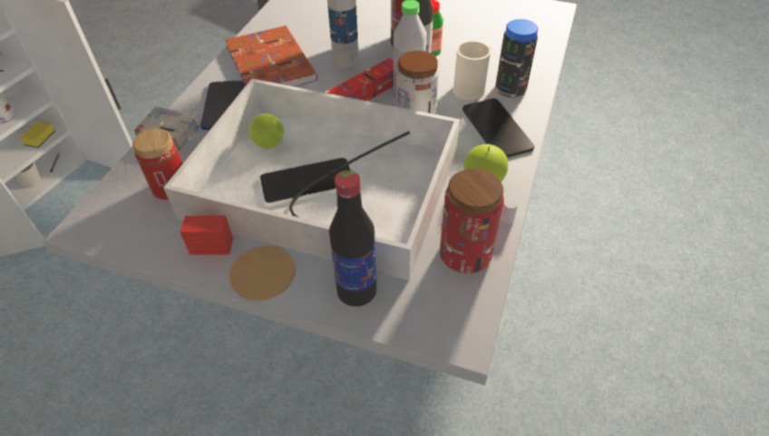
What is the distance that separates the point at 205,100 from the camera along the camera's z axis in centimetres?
114.2

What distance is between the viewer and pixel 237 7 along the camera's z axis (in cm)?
308.8

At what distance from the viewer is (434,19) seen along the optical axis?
1.183 m

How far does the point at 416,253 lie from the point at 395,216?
0.317ft

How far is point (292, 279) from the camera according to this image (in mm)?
857

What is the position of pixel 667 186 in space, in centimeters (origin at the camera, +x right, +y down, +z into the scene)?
(107.9, -11.9, 216.8)

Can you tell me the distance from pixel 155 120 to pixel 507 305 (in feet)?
3.981

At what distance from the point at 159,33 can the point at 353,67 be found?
211.8cm

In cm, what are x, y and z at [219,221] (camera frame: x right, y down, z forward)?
(-25.1, 0.5, 86.3)

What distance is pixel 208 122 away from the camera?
1.095 meters

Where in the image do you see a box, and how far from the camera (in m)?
(207,234), 0.855 m

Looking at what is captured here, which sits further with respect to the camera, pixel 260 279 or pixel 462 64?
pixel 462 64

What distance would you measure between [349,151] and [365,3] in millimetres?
542

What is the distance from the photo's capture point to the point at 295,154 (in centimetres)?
103.9

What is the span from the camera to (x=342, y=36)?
1198 mm

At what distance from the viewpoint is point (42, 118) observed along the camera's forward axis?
2.216 m

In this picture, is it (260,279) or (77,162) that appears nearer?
(260,279)
